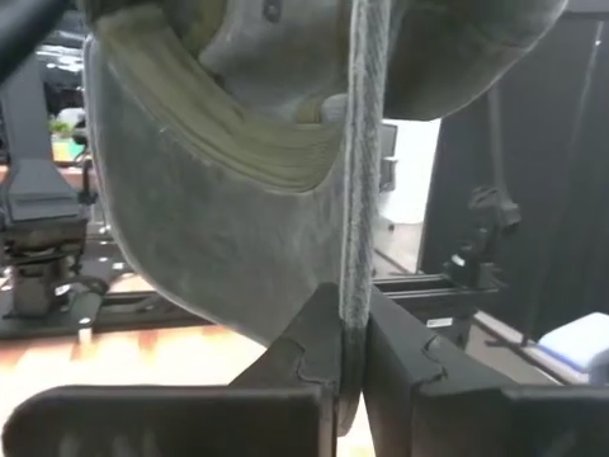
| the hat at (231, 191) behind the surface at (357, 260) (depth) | 77 mm |
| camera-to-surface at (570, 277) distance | 1988 mm |
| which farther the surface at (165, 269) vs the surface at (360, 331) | The surface at (165, 269) |
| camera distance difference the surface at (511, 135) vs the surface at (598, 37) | 425 mm |
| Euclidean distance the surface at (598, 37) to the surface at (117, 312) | 2194 mm |
